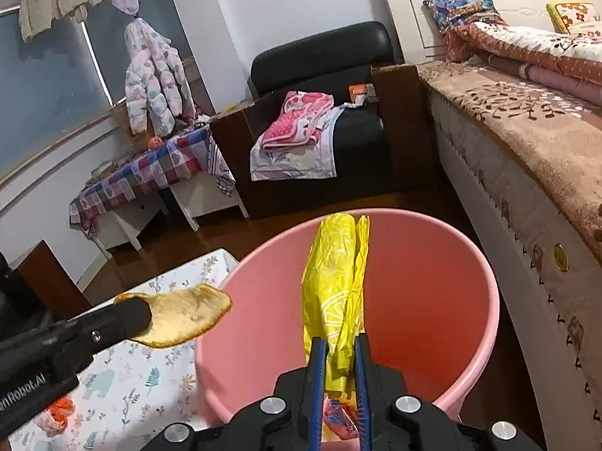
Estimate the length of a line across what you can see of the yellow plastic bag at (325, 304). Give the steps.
True span ≈ 2.7 cm
Edges: (302, 303), (363, 306)
Span in the image = √((363 − 302)² + (306 − 303)²) = 61 px
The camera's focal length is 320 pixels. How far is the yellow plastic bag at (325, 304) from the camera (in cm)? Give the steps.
Depth = focal length × true span ÷ span in the image = 320 × 2.7 ÷ 61 = 14.2 cm
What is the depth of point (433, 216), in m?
1.130
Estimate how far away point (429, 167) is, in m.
1.232
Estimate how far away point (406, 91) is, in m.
1.046
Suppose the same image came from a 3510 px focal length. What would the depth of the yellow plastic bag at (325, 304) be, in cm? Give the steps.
Depth = focal length × true span ÷ span in the image = 3510 × 2.7 ÷ 61 = 155.4 cm
